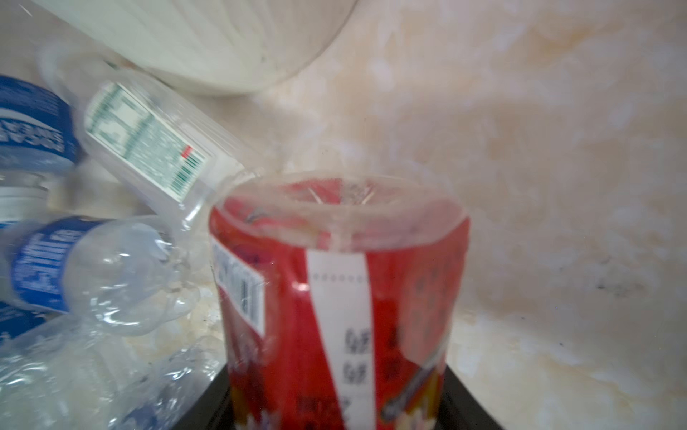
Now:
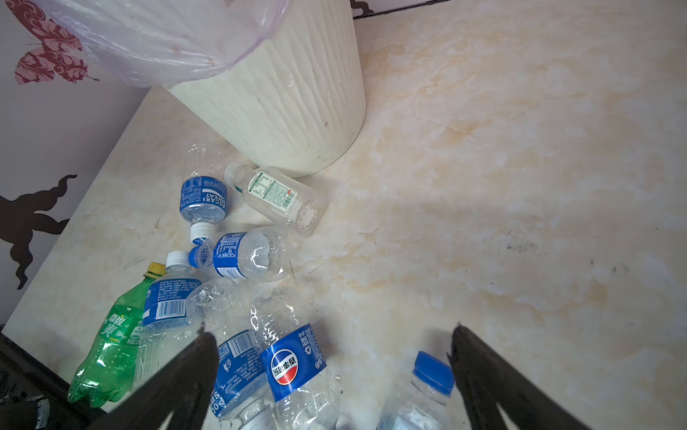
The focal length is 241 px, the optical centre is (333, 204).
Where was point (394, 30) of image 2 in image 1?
out of view
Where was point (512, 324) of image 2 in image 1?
[580, 410]
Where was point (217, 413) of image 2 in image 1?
out of view
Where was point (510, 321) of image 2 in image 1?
[578, 405]
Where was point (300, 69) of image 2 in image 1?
out of view
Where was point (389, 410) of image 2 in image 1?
out of view
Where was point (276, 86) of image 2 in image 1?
out of view
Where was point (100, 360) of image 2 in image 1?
out of view
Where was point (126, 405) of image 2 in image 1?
on the gripper
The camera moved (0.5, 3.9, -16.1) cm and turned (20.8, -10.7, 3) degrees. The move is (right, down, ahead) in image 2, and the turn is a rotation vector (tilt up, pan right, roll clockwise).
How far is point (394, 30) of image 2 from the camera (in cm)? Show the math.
In image 1: out of view, so can't triangulate
Estimated depth ≈ 43.7 cm
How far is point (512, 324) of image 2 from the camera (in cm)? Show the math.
In image 1: (580, 410)
Lens distortion: small, but non-square pixels can throw off triangulation
Estimated depth ≈ 22.6 cm
